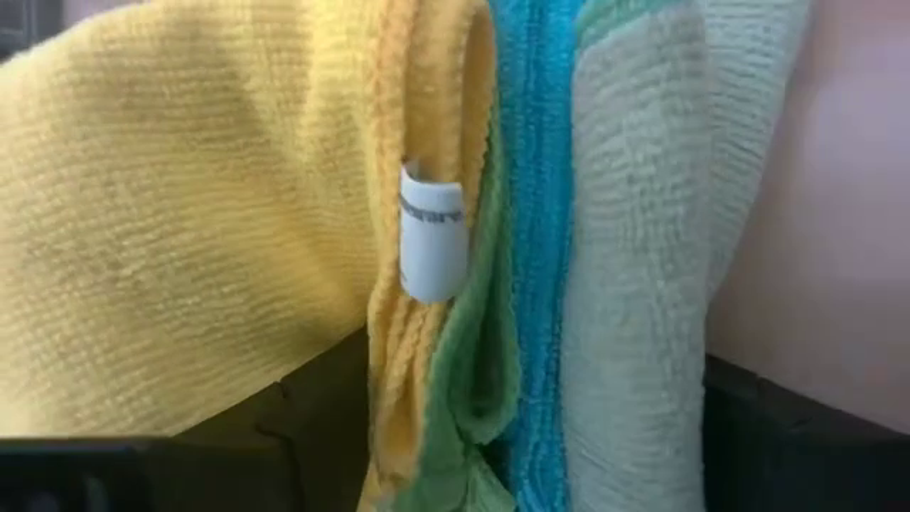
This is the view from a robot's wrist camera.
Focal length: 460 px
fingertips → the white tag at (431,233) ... 0.046 m.
